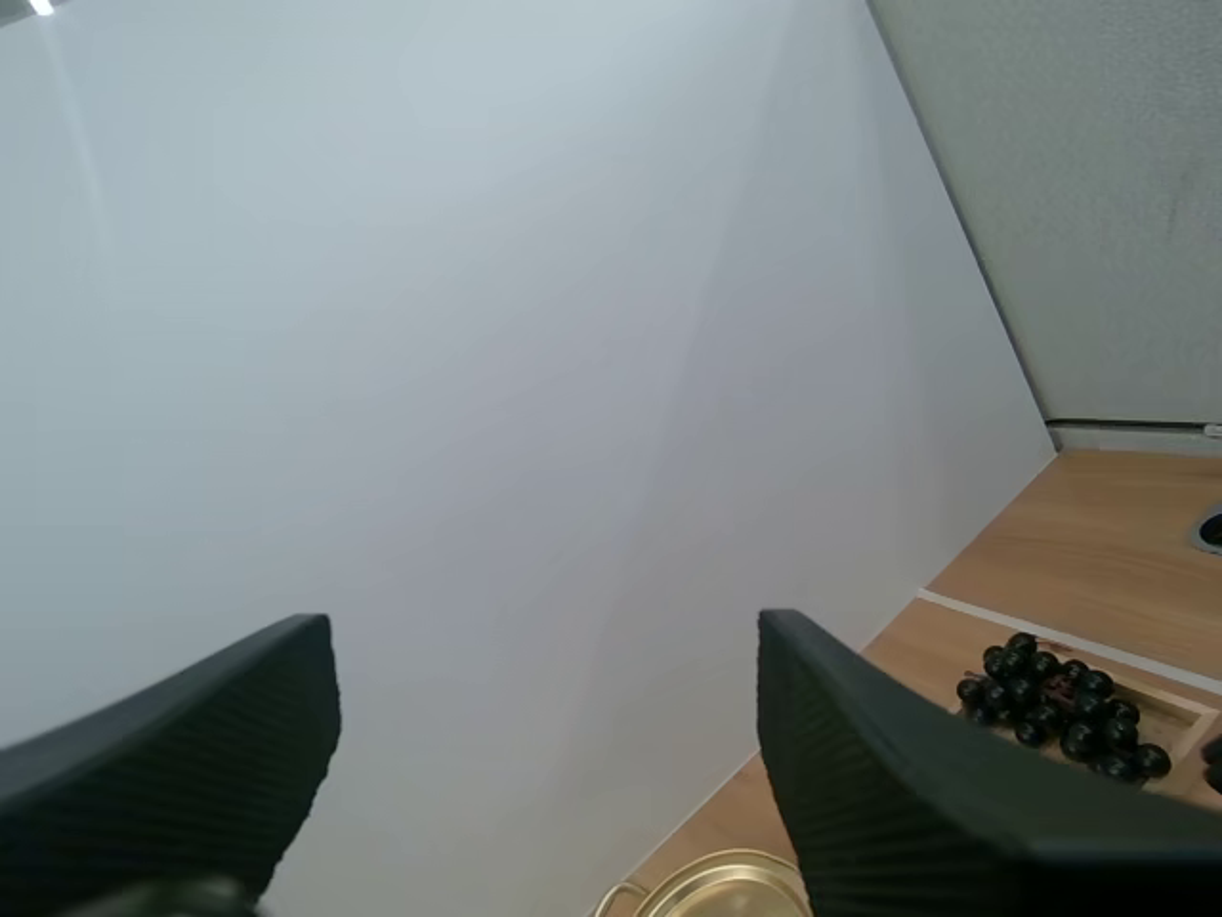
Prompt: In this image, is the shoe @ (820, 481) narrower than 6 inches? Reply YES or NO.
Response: I don't see the shoe anywhere in the frame.

Prompt: At which pixel can you see any grapes, and how far away, in inches?
Response: (1060, 709), 22 inches

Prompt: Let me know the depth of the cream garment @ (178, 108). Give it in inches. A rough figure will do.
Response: I can't spot any cream garment.

